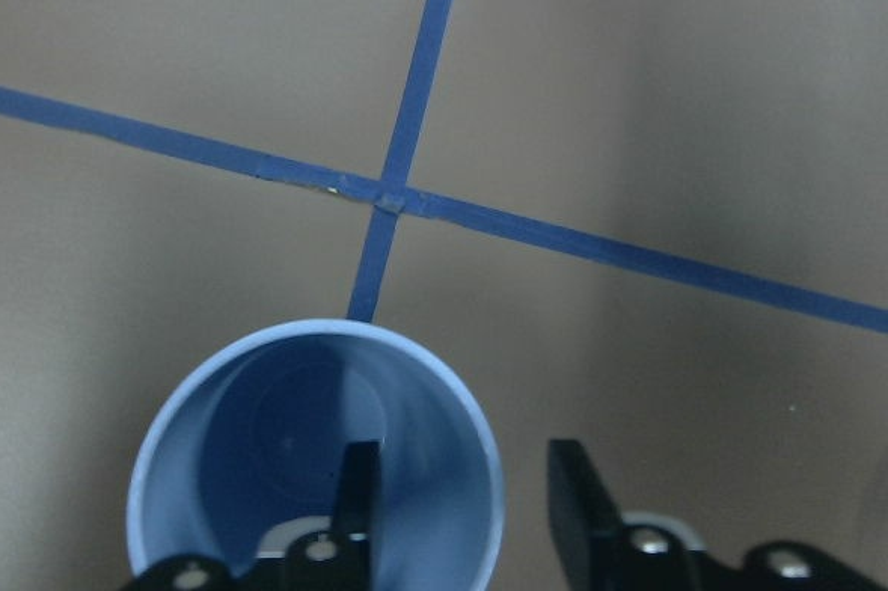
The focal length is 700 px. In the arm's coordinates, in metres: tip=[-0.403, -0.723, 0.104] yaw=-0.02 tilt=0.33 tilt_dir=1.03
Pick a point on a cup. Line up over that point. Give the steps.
Cup: pixel (240, 459)
Where the gripper would land: (439, 464)
Error right in the picture: about -0.056 m
Error up in the picture: about -0.004 m
Picture right, in the arm's axes = (cos(yaw), sin(yaw)) = (cos(-0.02), sin(-0.02)) = (1.000, -0.020)
Picture up, in the arm's axes = (-sin(yaw), cos(yaw)) = (0.020, 1.000)
Move = error right * picture right + error up * picture up = -0.056 * (1.000, -0.020) + (-0.004) * (0.020, 1.000) = (-0.056, -0.003) m
Target = tip + move = (-0.403, -0.723) + (-0.056, -0.003) = (-0.459, -0.726) m
Length of the move = sqrt((-0.056)^2 + (-0.003)^2) = 0.056 m
Lined up to begin with (within 0.02 m)? 0.056 >= 0.02, so no
